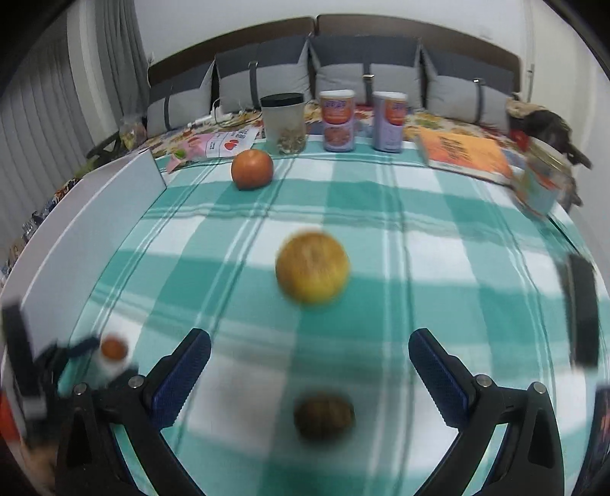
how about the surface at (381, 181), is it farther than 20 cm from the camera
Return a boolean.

true

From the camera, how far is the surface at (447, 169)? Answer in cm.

Roughly 34.6 cm from the viewpoint.

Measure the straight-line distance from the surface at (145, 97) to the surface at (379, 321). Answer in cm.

It's about 206.7 cm.

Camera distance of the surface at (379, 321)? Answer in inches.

Approximately 7.6 in.

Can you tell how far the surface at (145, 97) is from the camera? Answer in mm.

That's 1119 mm.

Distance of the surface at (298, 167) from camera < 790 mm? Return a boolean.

true

